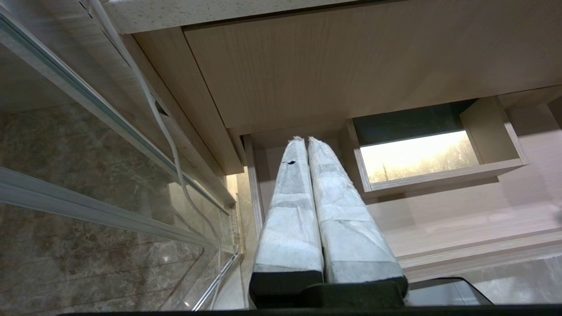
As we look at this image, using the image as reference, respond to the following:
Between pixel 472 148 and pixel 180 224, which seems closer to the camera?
pixel 180 224

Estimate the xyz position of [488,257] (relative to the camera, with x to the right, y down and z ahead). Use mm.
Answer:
(448, 206, 591)

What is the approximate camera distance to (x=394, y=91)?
57.5 centimetres

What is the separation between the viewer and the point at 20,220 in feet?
3.341

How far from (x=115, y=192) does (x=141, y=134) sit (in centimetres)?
10.3

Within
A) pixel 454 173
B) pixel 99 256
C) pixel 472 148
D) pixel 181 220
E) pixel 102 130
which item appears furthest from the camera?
pixel 99 256

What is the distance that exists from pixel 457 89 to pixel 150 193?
649mm

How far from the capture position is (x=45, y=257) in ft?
3.177

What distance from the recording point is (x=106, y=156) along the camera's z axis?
12.92 inches

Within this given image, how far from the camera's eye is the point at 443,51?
18.26 inches

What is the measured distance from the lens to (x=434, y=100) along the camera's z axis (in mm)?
651

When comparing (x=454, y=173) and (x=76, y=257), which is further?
(x=76, y=257)

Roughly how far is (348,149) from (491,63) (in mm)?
345

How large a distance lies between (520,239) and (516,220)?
7.00 inches

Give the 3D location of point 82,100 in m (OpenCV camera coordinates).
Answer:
(-0.206, -0.064, 0.292)

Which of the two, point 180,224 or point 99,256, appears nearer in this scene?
point 180,224

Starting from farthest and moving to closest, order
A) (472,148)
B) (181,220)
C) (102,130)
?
(472,148), (181,220), (102,130)

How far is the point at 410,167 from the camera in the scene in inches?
32.21

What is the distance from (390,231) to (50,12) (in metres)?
0.782

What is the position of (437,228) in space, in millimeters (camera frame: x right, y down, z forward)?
(429, 180, 753)

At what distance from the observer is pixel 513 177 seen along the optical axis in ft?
2.617

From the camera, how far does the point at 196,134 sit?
580 mm

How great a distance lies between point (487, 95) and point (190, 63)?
687 mm
